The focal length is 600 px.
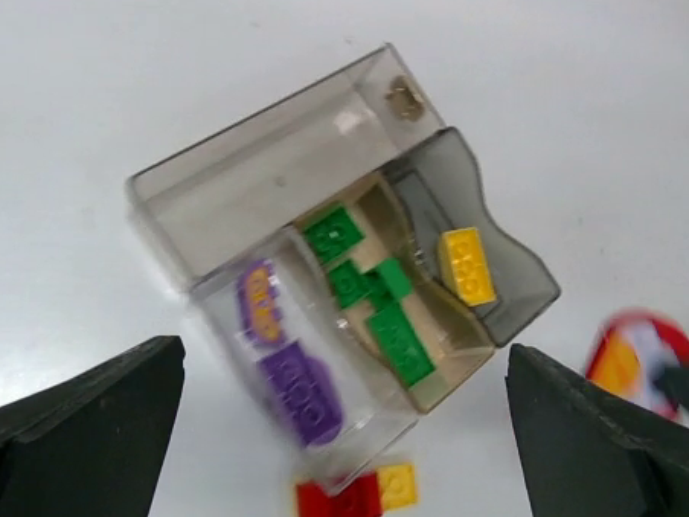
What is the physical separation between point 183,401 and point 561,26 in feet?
1.753

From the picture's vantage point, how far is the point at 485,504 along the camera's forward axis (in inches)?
18.62

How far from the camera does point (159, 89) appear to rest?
1.514 ft

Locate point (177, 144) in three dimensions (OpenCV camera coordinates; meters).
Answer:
(-0.124, -0.085, 0.456)

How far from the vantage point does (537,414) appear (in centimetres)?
12.0

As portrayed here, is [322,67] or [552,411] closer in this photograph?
[552,411]

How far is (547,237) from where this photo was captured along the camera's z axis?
561 millimetres

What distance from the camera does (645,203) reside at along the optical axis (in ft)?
2.029

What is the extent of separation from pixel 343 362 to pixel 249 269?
0.106m

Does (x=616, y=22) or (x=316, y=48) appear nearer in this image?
(x=316, y=48)

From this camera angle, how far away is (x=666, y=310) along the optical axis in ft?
1.951

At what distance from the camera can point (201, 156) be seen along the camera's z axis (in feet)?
1.390

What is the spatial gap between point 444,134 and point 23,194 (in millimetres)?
305

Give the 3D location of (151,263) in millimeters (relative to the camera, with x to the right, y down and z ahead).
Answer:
(-136, 4, 428)

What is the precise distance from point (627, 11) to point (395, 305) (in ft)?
1.553

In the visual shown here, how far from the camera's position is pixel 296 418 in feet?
1.260

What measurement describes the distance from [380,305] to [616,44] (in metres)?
0.431

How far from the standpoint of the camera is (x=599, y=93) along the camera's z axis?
632mm

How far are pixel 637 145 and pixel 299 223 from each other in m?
0.422

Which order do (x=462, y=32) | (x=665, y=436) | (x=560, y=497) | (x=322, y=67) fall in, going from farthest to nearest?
(x=462, y=32)
(x=322, y=67)
(x=560, y=497)
(x=665, y=436)

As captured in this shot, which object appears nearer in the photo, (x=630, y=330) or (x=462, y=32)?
(x=630, y=330)

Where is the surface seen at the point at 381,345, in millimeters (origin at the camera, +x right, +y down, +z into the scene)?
(29, 67, 460)

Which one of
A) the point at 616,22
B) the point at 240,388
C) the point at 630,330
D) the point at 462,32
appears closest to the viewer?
the point at 630,330
